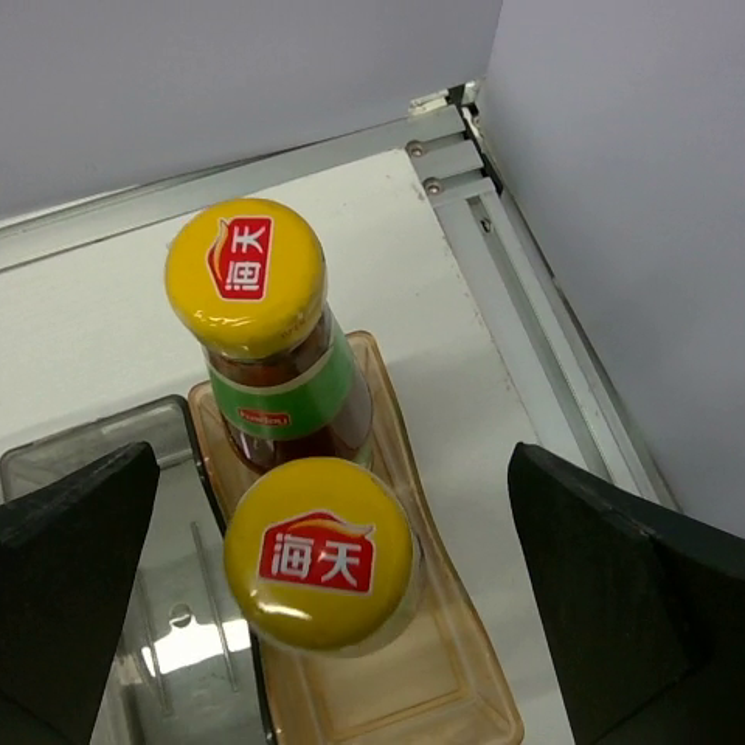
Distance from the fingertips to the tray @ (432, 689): 17 centimetres.
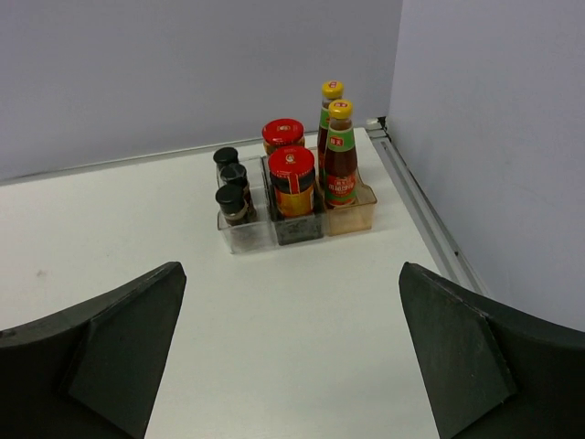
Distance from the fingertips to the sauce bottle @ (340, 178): 41 centimetres.
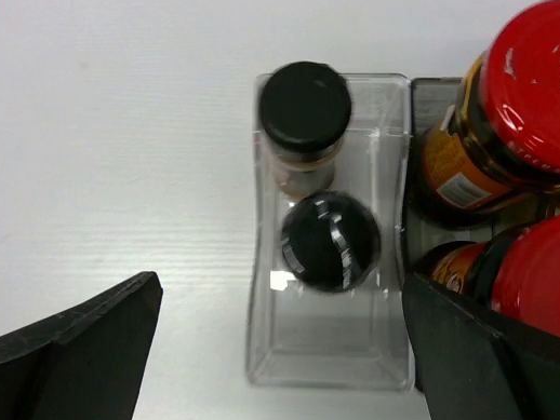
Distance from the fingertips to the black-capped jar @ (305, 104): 8 centimetres.
